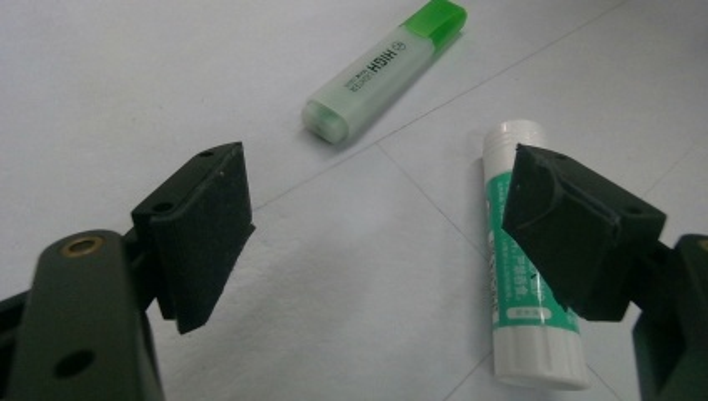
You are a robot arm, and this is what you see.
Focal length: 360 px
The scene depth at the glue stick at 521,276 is 11.5cm.
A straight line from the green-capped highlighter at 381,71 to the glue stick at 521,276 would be 10.9cm long.
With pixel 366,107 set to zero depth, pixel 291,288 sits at -3.2cm.
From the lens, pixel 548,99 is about 19.1cm away.
